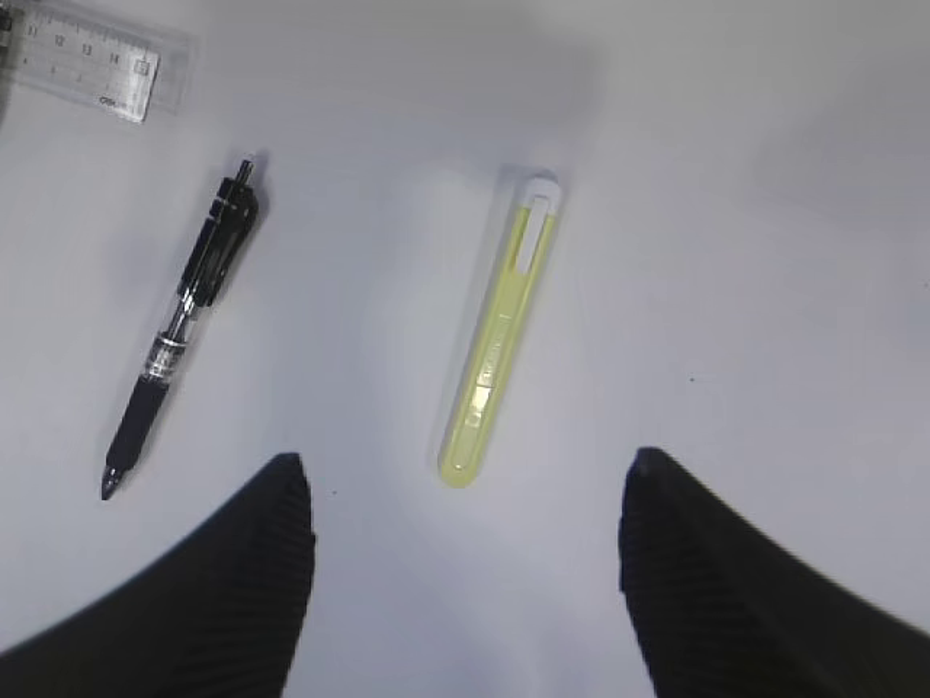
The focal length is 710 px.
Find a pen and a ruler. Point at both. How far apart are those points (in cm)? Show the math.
Pen: pixel (234, 211), depth ≈ 26.8 cm
Ruler: pixel (73, 51), depth ≈ 26.0 cm
Offset in the image plane ≈ 7.9 cm
Depth offset = 26.8 − 26.0 = 0.8 cm
Distance = √(offset in the image plane² + depth offset²) = √(7.9² + 0.8²) = 7.9 cm
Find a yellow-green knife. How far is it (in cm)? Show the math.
Pixel: (509, 298)
Edges: (452, 484), (546, 176)
Size in pixels = √((546 − 452)² + (484 − 176)²) = 322 px
Physical size ≈ 12.8 cm
Depth = focal length × physical size / size in pixels = 710 × 12.8 / 322 = 28.2 cm
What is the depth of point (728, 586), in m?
0.08
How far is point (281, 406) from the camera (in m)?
0.29
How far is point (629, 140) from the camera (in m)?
0.27
